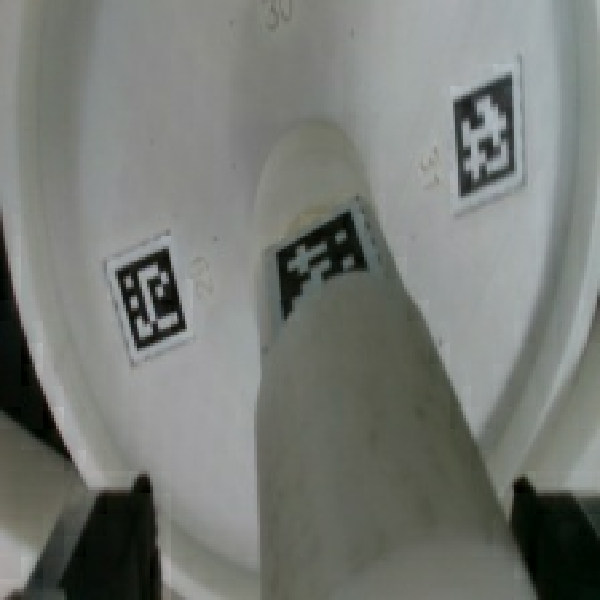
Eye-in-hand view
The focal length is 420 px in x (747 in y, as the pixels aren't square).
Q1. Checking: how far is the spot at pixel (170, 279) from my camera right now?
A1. 15.7 cm

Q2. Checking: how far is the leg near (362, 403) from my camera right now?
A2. 6.9 cm

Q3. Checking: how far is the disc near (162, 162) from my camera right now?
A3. 14.6 cm

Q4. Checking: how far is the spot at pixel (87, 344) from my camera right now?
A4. 16.0 cm

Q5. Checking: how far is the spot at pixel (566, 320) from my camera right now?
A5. 15.7 cm

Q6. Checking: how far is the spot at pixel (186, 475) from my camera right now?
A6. 17.7 cm

